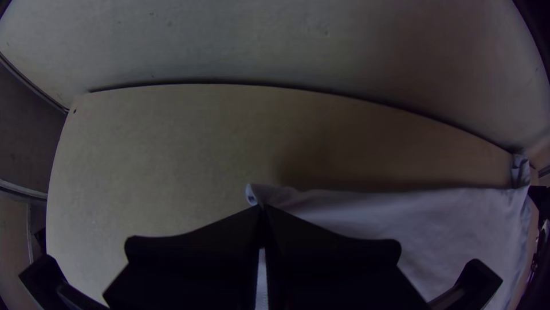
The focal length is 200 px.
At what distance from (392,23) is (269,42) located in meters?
0.10

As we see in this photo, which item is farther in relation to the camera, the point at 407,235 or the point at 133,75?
the point at 133,75

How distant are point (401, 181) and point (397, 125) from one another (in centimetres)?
5.5

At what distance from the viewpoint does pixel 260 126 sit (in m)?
0.16

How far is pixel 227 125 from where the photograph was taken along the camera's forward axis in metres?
0.16

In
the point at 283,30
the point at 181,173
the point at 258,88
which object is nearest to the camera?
the point at 283,30

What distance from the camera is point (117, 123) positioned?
16.4 cm

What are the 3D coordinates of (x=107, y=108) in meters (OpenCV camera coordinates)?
(-0.179, -0.057, 0.171)

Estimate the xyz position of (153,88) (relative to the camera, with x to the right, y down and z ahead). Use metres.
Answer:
(-0.114, -0.072, 0.175)

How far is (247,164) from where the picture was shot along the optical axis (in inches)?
5.87

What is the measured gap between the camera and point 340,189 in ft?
0.46

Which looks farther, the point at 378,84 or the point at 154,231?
the point at 378,84

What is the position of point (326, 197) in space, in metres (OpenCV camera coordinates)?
(0.045, 0.028, 0.132)

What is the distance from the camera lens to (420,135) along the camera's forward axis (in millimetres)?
153

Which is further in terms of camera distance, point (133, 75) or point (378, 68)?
point (133, 75)

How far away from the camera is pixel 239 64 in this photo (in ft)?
0.55

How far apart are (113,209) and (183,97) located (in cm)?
12.5

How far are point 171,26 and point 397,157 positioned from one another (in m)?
0.22

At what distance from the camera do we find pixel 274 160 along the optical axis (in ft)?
0.49

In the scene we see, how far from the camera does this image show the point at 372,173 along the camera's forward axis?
144 millimetres

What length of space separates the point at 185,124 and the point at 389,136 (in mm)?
182

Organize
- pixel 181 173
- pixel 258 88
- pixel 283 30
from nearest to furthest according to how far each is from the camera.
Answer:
pixel 283 30, pixel 181 173, pixel 258 88

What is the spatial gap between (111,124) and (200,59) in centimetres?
11.8
